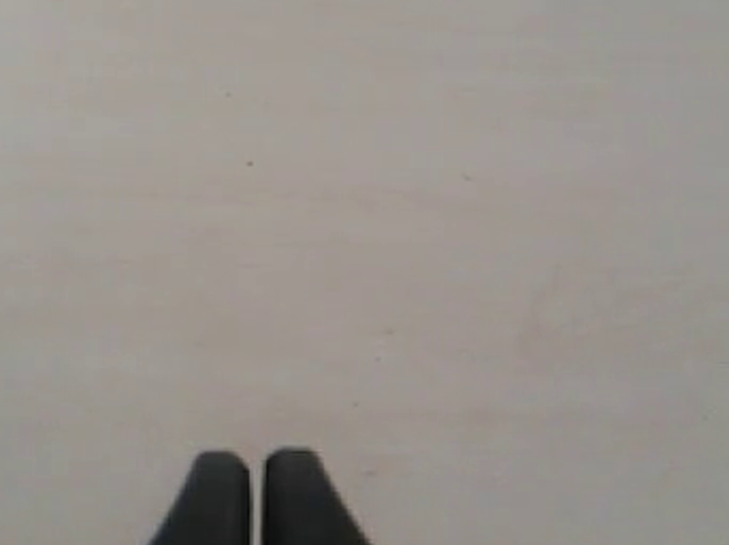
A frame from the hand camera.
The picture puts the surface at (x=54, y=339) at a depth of 32.0 cm.
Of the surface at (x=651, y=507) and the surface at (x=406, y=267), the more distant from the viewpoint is the surface at (x=406, y=267).
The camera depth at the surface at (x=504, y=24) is 53.8 cm.
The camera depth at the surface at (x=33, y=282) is 34.2 cm.
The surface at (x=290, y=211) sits 38.7 cm from the camera.
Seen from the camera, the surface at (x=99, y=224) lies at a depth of 37.1 cm.
